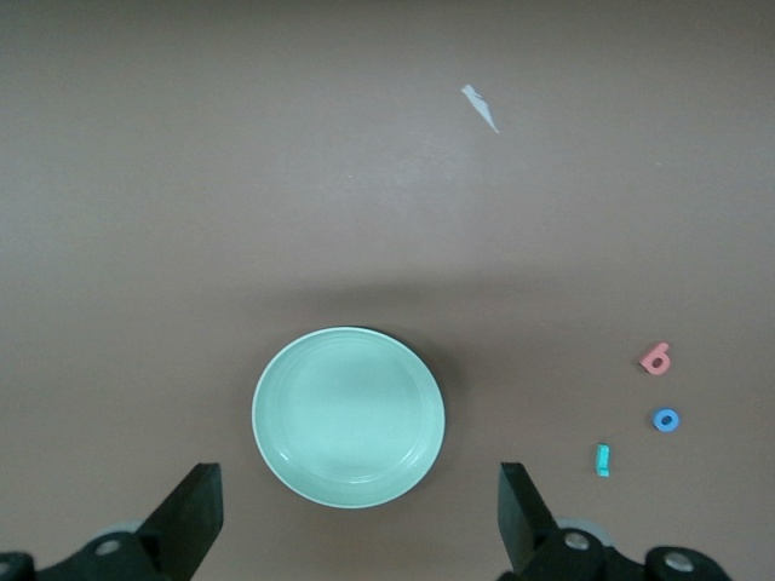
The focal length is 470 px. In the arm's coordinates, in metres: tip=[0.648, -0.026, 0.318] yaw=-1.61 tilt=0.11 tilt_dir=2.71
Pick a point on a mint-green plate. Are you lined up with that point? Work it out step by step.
Mint-green plate: at (348, 406)
Where the gripper would land: (394, 297)
Gap right in the image ~ -0.050 m
Gap up in the image ~ -0.116 m
Image right, in the arm's axes = (cos(yaw), sin(yaw)) = (cos(-1.61), sin(-1.61)) = (-0.039, -0.999)
Image up, in the arm's axes = (-sin(yaw), cos(yaw)) = (0.999, -0.039)
Move = gap right * image right + gap up * image up = -0.050 * (-0.039, -0.999) + (-0.116) * (0.999, -0.039) = (-0.114, 0.054) m
Target = tip + move = (0.648, -0.026) + (-0.114, 0.054) = (0.534, 0.028) m
Distance to move = sqrt((-0.114)**2 + 0.054**2) = 0.126 m
Lined up (within 0.02 m)? 0.126 >= 0.02, so no
